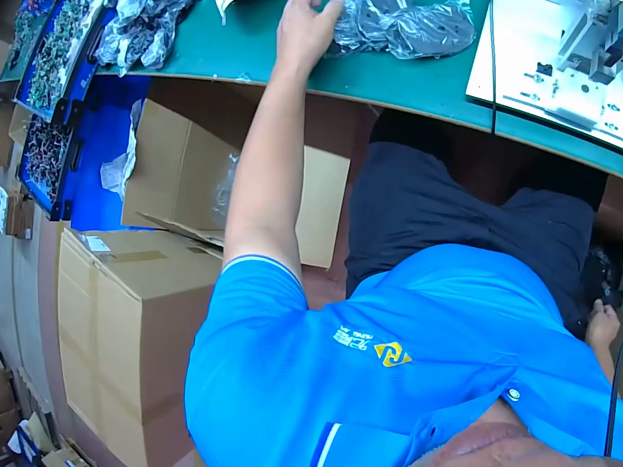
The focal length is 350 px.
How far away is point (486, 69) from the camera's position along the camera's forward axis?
37.6 centimetres

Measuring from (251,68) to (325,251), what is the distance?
1.606 ft

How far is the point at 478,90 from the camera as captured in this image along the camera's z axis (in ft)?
1.263

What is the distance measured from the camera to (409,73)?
44.0 centimetres

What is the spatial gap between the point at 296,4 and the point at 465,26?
246mm

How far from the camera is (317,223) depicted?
85.6 cm

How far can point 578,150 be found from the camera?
0.359 meters

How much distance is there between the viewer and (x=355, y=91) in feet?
1.550

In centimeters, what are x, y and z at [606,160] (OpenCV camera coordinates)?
(40.3, -10.4, 34.3)

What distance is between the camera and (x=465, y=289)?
35.3 centimetres

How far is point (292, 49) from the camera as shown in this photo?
0.406m

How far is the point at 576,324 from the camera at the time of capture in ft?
1.581

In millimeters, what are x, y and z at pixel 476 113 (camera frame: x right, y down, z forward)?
(218, -167, 411)

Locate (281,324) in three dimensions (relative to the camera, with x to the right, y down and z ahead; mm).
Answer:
(-27, 74, 281)
